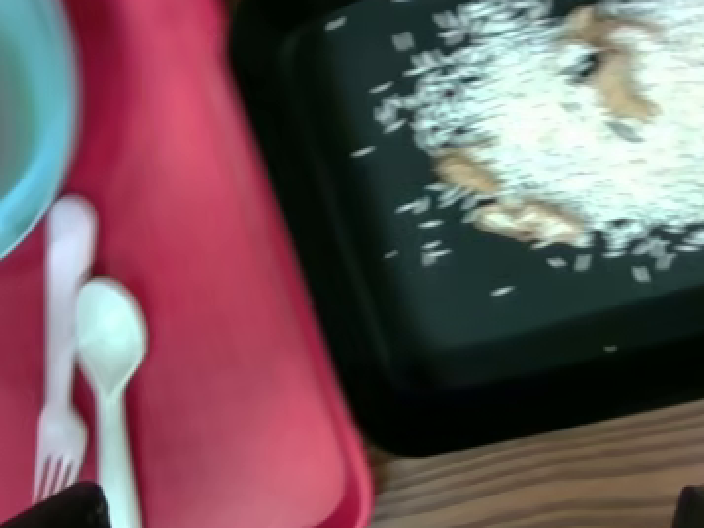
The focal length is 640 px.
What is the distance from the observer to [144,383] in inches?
12.42

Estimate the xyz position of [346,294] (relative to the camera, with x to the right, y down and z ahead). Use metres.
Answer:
(-0.002, 0.013, 0.270)

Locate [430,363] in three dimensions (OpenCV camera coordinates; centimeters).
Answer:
(3.5, 4.4, 27.9)

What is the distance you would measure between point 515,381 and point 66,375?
0.21 meters

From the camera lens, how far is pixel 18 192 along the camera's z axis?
291 mm

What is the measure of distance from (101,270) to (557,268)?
0.677 ft

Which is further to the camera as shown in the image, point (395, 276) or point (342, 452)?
point (342, 452)

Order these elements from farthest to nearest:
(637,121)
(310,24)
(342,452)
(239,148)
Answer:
(342,452) > (239,148) > (310,24) > (637,121)

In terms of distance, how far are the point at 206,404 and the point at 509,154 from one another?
183mm

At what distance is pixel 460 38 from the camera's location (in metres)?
0.24

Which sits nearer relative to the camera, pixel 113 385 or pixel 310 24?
pixel 310 24

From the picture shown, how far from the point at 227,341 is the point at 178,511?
0.331ft

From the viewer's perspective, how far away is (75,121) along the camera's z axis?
0.28m

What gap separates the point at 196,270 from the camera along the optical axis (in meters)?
0.29

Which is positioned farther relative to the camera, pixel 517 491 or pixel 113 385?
pixel 113 385

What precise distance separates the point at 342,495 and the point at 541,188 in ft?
0.56

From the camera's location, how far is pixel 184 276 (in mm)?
297

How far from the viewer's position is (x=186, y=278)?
0.30 m

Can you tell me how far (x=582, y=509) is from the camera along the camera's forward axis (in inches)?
11.09

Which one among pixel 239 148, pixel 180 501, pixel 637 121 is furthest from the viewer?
pixel 180 501

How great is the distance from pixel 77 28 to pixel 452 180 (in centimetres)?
17.2

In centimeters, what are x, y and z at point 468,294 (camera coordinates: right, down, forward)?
(4.9, 1.3, 26.8)

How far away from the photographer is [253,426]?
1.008ft
